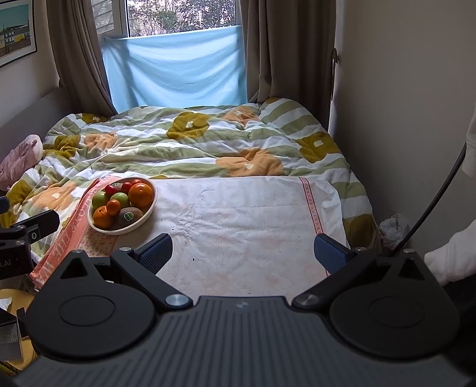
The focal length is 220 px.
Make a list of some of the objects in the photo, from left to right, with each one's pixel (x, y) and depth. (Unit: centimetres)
1. green apple: [100, 199]; 47.7 cm
2. orange fruit: [102, 220]; 43.6 cm
3. red apple: [110, 190]; 48.9 cm
4. orange fruit: [113, 206]; 43.9 cm
5. green apple: [122, 198]; 48.2 cm
6. red apple: [126, 186]; 50.9 cm
7. orange fruit: [140, 195]; 49.0 cm
8. white fruit bowl: [149, 210]; 47.1 cm
9. light blue cloth: [206, 67]; 151.0 cm
10. white tablecloth: [240, 236]; 45.7 cm
11. brown curtain: [289, 44]; 116.4 cm
12. white plastic bag: [393, 229]; 73.9 cm

